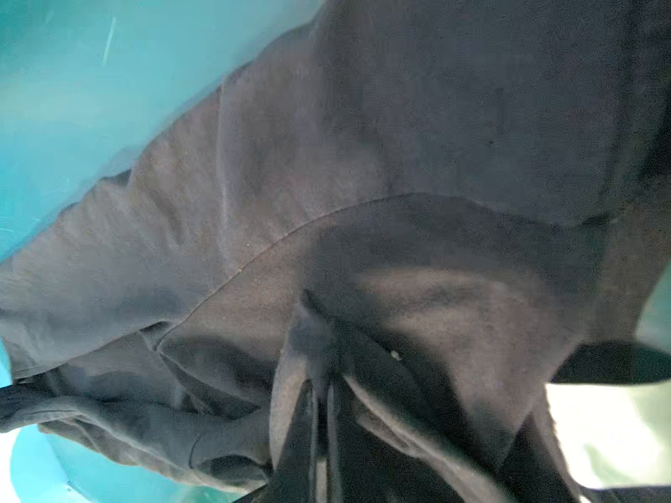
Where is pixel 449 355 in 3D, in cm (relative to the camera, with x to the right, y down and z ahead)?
(4.3, 3.8, 11.6)

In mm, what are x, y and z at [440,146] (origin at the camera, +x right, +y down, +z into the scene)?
(33, -32, 93)

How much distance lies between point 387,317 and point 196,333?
0.12 metres

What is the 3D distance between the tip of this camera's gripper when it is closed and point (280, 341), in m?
0.05

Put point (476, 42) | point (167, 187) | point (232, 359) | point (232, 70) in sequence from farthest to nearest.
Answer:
1. point (232, 359)
2. point (167, 187)
3. point (232, 70)
4. point (476, 42)

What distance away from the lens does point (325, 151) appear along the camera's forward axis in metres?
0.10

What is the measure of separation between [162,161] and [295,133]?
76 mm

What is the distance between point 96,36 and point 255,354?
0.18 m

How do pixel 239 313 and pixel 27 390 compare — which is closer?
pixel 239 313

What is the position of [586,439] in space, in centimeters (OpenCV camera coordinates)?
(8.2, 5.8, 10.3)

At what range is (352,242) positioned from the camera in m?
0.12

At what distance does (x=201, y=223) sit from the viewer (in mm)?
136

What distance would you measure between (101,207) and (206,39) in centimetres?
11.7

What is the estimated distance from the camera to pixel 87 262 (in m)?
0.19

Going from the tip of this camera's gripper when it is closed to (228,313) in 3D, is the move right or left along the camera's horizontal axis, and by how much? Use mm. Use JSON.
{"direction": "left", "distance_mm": 49}

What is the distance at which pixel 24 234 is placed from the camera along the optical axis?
9.19 inches

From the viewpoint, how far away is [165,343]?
0.570 feet

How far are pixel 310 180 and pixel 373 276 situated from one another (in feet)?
0.14

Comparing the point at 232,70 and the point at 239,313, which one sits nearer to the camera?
the point at 232,70

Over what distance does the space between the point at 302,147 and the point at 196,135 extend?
5.5 centimetres

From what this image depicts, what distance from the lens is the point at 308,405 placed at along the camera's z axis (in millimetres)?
81

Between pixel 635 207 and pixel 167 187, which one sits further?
pixel 167 187

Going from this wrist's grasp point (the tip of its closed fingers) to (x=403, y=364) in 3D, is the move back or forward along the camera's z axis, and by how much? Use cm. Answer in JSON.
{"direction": "forward", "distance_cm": 3.0}

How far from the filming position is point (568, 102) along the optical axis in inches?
3.14

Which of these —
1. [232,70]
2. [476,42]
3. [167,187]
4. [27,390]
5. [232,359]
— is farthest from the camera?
[27,390]

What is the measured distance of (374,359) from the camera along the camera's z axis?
12.0 centimetres

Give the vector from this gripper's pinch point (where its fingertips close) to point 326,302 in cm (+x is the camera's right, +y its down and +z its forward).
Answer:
(0.6, -2.6, 3.3)
